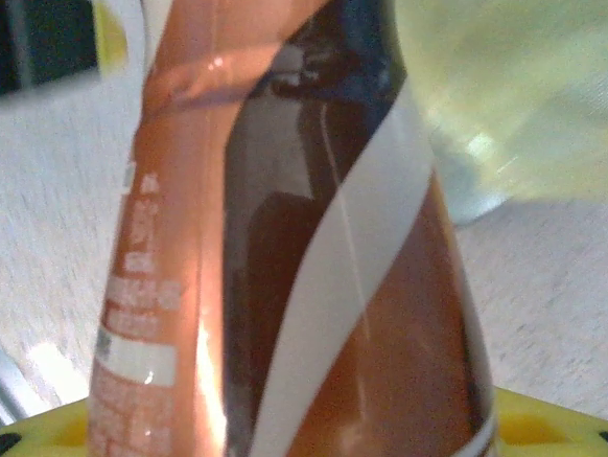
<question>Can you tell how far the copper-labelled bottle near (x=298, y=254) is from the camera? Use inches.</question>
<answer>I'd estimate 2 inches.</answer>
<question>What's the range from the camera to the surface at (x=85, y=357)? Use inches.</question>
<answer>13 inches or so.</answer>
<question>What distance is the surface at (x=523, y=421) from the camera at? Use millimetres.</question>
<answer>The depth is 67 millimetres.</answer>
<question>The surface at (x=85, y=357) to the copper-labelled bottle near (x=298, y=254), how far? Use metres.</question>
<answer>Around 0.35 metres.</answer>
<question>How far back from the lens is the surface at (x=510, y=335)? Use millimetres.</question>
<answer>I'd say 352 millimetres.</answer>
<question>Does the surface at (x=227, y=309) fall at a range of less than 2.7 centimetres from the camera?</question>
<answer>No</answer>
